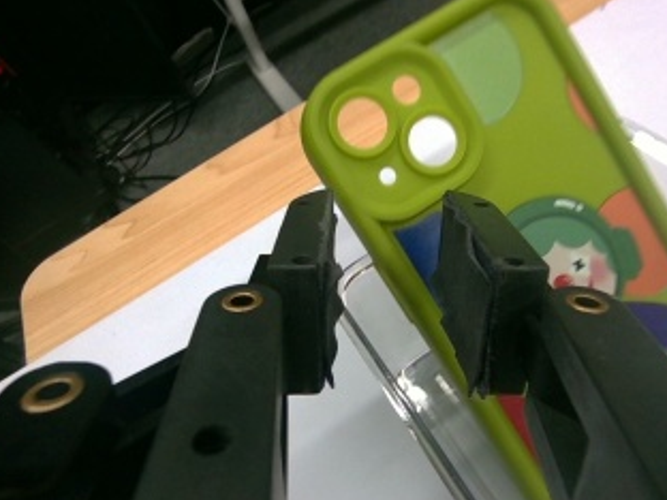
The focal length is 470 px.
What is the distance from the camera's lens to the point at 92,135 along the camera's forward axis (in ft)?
5.175

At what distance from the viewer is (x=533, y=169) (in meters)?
0.121

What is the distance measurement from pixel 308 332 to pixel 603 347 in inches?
1.85

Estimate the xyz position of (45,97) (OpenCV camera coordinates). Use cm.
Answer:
(-91.1, -48.6, 151.1)

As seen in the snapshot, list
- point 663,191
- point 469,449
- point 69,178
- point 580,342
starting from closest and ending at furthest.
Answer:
point 580,342, point 469,449, point 663,191, point 69,178

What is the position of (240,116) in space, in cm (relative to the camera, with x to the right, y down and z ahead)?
(-29.6, -42.8, 150.3)

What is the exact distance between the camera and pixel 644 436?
5.0cm

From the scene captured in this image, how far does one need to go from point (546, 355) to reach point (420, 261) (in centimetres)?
4.0

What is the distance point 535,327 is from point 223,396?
0.052 meters

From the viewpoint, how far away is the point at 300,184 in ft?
0.947

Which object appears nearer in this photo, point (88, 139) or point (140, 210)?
point (140, 210)

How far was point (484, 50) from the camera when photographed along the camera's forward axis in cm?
12.0

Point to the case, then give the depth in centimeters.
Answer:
(533,154), 12.1 centimeters

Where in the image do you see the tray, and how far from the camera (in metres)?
(407, 387), 0.176 metres

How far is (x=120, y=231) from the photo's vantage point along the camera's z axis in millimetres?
314

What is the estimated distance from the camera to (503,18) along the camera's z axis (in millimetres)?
120

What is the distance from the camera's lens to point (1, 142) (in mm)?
1071

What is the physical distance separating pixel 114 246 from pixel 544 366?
0.957ft

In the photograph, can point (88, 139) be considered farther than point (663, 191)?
Yes
